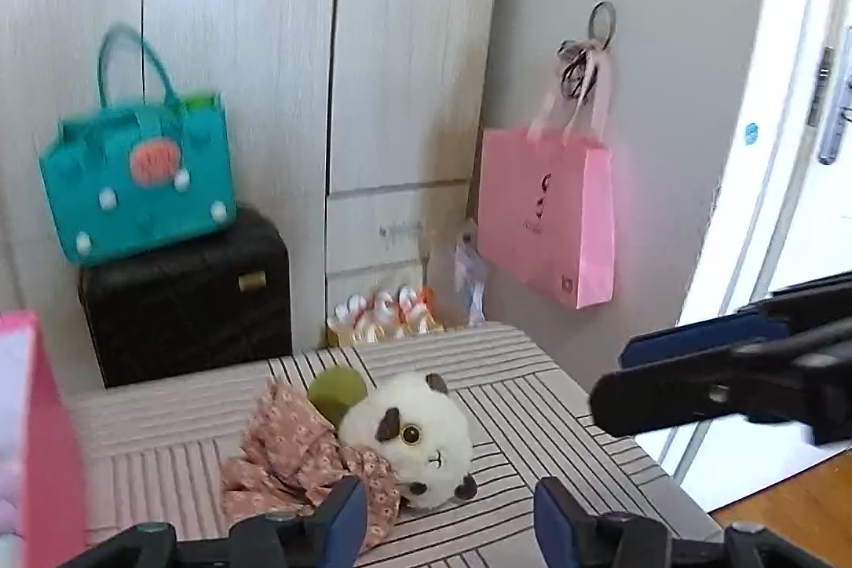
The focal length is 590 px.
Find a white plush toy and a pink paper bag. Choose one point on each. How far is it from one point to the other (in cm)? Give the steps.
White plush toy: at (408, 419), depth ≈ 30.9 cm
Pink paper bag: at (543, 210), depth ≈ 96.5 cm
Offset across the image ≈ 33.2 cm
Depth offset = 96.5 - 30.9 = 65.6 cm
Straight-line distance = √(offset across the image² + depth offset²) = √(33.2² + 65.6²) = 73.5 cm
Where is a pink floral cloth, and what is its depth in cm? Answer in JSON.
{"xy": [294, 459], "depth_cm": 31.1}
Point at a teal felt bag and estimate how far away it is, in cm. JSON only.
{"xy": [133, 175], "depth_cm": 75.1}
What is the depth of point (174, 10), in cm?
79.3
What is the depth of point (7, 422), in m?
0.292
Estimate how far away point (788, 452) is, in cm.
121.0
